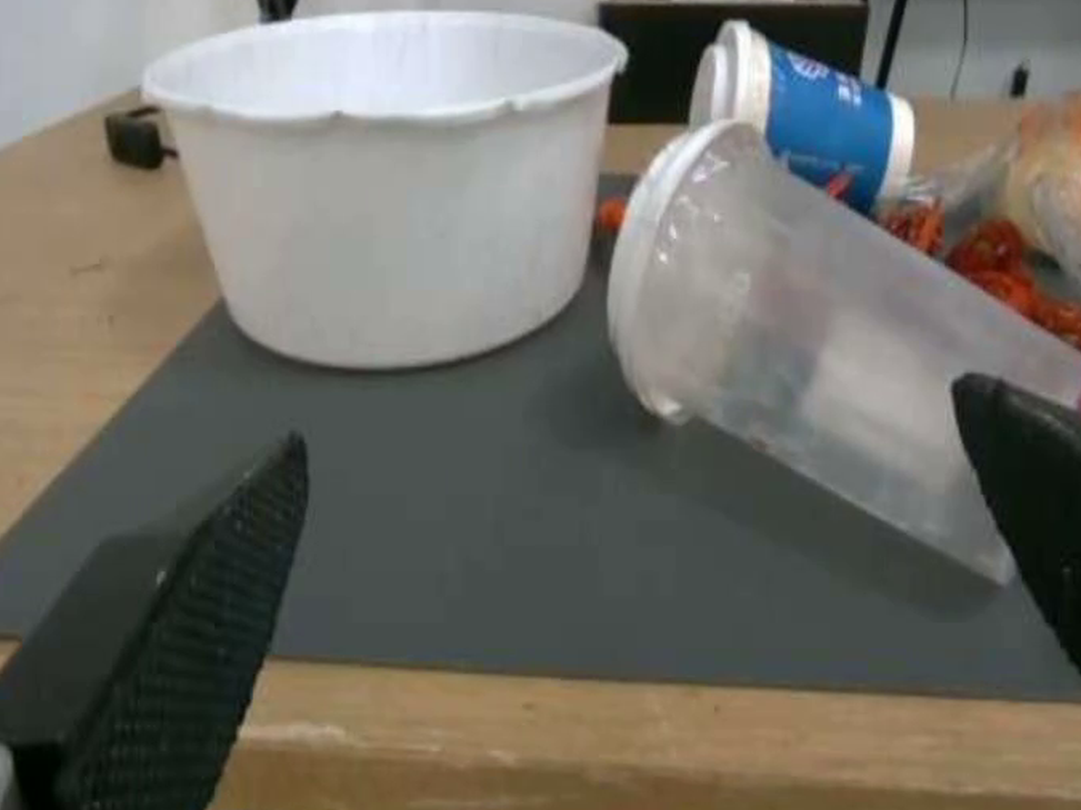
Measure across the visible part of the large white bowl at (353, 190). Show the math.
True span ≈ 17.5 cm
Edges: (191, 190), (594, 190)
Span in the image = 594 - 191 = 403 px
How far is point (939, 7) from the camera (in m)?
2.588
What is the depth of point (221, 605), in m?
0.094
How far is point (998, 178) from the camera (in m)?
0.456
